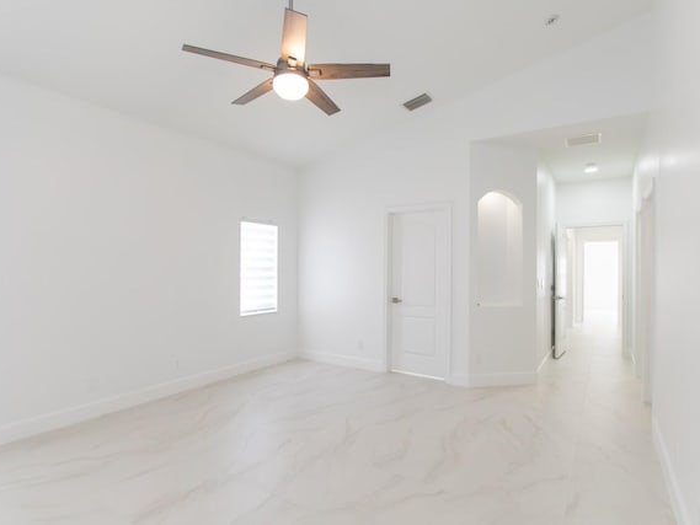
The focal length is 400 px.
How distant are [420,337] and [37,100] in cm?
458

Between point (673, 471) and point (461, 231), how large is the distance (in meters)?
2.93

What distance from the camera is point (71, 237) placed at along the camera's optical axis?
362cm

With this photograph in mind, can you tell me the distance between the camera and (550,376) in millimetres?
5105

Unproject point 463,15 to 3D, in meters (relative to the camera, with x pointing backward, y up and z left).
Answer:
(-3.31, 2.04, -0.93)

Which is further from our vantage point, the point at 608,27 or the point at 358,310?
the point at 358,310

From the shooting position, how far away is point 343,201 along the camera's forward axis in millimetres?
5748

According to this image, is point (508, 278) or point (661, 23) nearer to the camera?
point (661, 23)

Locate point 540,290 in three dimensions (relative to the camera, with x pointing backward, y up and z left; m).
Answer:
(-5.46, -0.39, -2.61)

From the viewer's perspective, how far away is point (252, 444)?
3218 millimetres

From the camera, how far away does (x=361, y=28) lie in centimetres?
332

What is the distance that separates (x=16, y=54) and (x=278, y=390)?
376cm

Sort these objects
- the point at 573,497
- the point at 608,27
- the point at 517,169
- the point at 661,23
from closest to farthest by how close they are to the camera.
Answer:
1. the point at 573,497
2. the point at 661,23
3. the point at 608,27
4. the point at 517,169

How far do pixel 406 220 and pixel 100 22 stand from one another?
3.68 metres

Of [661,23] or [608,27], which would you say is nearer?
[661,23]

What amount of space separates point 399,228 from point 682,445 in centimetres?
365

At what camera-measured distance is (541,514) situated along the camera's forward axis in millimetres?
2299

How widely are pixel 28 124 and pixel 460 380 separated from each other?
4.89 m

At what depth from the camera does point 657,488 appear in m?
2.57

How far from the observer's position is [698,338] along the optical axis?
198 cm

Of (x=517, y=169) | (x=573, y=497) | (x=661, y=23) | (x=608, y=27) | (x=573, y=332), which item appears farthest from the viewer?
(x=573, y=332)

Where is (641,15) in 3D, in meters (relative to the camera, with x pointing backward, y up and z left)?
(-3.64, 2.25, -2.66)

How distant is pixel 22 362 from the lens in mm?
3325
